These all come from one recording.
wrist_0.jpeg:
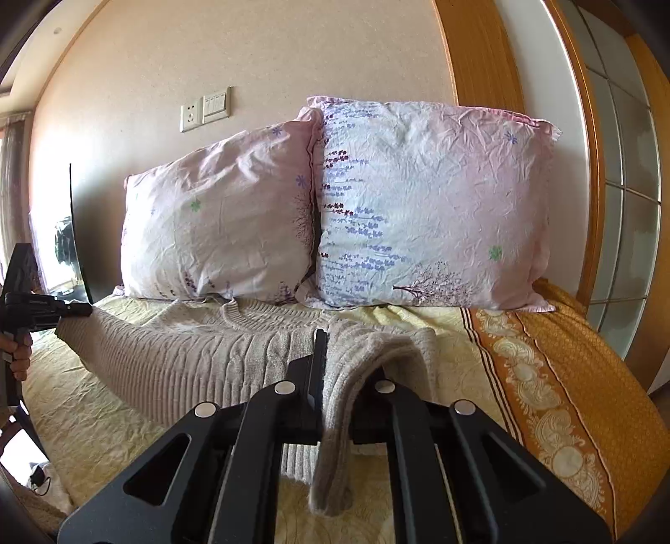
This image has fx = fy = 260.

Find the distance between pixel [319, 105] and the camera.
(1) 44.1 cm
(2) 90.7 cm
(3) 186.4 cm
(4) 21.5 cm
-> (1) 44.1 cm
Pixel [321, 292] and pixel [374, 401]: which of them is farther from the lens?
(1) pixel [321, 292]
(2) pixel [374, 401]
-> (1) pixel [321, 292]
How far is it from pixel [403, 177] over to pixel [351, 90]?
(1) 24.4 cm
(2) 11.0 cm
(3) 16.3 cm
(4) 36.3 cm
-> (1) 24.4 cm
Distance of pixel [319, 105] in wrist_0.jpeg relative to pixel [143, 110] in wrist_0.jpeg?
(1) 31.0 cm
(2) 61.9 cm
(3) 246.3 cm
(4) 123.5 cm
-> (2) 61.9 cm
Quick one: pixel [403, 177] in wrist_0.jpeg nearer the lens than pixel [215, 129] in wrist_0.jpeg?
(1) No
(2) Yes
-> (2) Yes
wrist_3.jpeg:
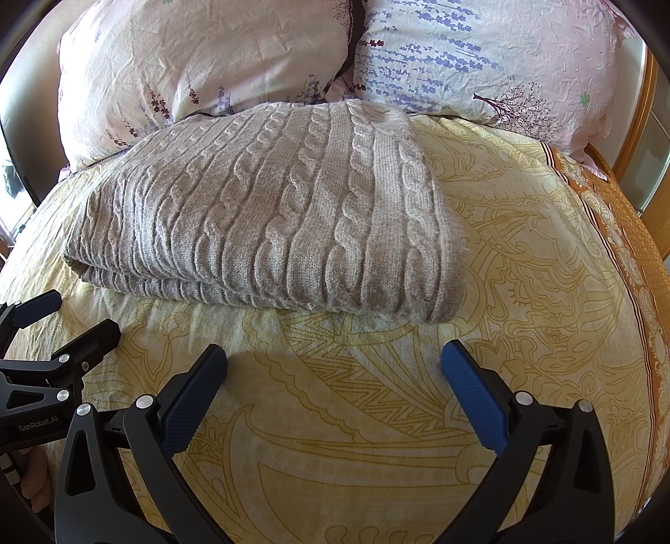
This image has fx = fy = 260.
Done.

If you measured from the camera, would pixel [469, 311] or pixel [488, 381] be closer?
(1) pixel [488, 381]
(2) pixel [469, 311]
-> (1) pixel [488, 381]
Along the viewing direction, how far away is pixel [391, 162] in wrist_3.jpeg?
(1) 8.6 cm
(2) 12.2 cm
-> (2) 12.2 cm
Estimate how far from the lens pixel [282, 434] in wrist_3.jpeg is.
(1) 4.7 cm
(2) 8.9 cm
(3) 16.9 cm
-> (2) 8.9 cm
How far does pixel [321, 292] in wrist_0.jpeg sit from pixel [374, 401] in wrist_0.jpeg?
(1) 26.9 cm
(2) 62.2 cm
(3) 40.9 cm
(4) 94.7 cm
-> (3) 40.9 cm
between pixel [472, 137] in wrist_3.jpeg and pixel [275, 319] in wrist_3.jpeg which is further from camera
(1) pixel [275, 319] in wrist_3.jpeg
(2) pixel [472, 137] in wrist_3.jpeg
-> (2) pixel [472, 137] in wrist_3.jpeg
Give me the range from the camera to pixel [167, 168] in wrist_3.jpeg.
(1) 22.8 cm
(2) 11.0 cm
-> (2) 11.0 cm
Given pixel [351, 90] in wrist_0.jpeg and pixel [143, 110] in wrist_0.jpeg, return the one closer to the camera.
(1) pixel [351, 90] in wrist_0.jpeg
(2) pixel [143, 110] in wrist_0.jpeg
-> (1) pixel [351, 90] in wrist_0.jpeg
